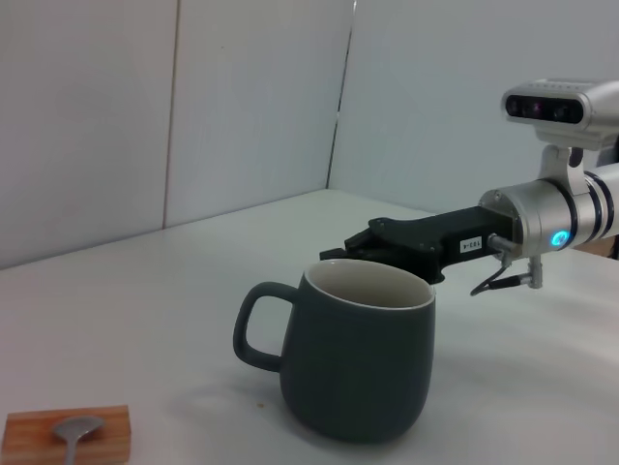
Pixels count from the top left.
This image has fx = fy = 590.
<question>Estimate depth: the spot at (x=163, y=217). Tell me briefly.</question>
<answer>Relative to the camera, the spot at (x=163, y=217) sits at a depth of 0.686 metres.</answer>
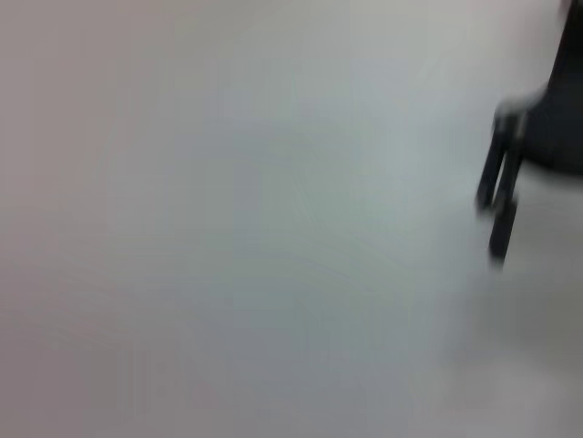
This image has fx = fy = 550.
<question>Estimate depth: the spot at (x=403, y=244). Tell me briefly.</question>
<answer>Relative to the camera, the spot at (x=403, y=244) sits at a depth of 0.421 metres.</answer>
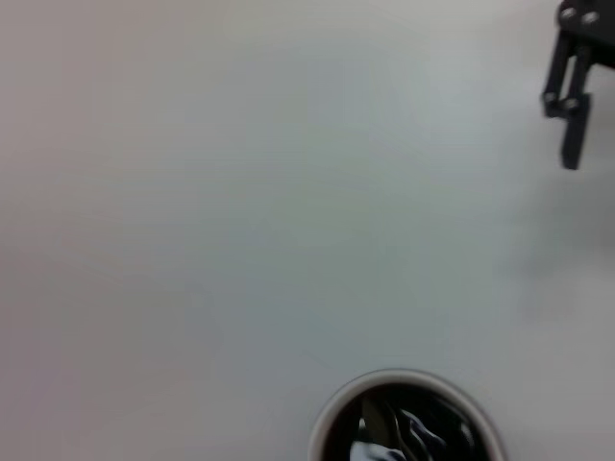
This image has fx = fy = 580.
<question>Estimate depth: the spot at (x=291, y=82). Tell me briefly.</question>
<answer>Relative to the camera, the spot at (x=291, y=82) sits at a depth of 0.391 metres.</answer>
